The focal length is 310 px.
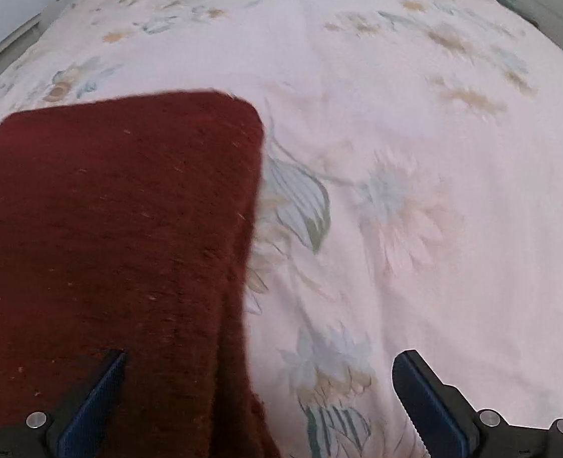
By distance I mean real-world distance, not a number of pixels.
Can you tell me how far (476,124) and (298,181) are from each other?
168 mm

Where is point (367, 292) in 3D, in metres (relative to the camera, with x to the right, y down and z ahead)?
(0.045, 0.032, 0.154)

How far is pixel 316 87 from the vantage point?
0.823 ft

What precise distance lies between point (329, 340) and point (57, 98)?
1.542 ft

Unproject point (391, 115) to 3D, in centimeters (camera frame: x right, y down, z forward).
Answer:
(8.7, -9.2, 22.4)

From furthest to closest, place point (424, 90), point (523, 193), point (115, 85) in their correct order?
point (115, 85)
point (424, 90)
point (523, 193)

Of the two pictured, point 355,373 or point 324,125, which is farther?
point 324,125

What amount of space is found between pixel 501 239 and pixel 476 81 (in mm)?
205

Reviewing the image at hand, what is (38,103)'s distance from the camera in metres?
0.347

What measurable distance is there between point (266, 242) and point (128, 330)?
92mm

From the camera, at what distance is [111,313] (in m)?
0.110

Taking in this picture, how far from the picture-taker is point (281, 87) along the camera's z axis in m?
0.255

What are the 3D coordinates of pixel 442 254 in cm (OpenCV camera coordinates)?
(9.3, 1.2, 16.1)

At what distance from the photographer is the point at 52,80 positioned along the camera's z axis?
1.298 ft

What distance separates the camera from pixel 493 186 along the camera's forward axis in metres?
0.182

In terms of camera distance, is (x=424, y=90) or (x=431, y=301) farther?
(x=424, y=90)

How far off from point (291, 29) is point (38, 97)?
1.358ft

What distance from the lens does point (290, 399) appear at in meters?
0.130

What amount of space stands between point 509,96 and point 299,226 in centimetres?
28.5

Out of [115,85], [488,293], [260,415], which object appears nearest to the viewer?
[260,415]

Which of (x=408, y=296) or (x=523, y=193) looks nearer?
(x=408, y=296)

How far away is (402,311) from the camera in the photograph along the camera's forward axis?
0.478ft

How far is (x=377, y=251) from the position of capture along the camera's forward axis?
16.5 cm
